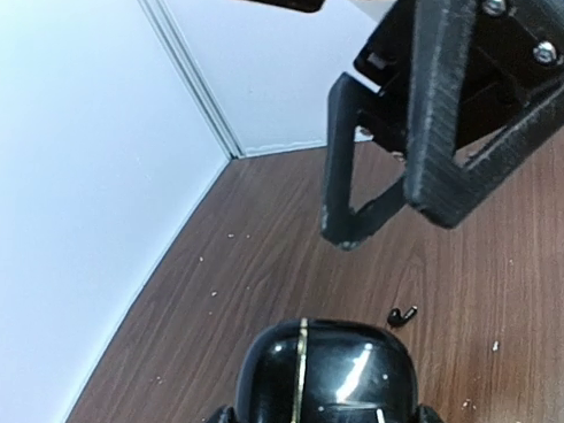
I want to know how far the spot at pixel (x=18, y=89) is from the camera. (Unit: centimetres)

around 46.1 cm

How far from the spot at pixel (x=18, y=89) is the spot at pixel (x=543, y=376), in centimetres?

around 71.7 cm

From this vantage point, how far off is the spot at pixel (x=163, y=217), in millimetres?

around 680 mm

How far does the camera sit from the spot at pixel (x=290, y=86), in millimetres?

around 691 mm

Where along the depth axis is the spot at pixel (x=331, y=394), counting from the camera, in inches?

around 3.1 in

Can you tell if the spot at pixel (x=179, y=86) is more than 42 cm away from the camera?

yep

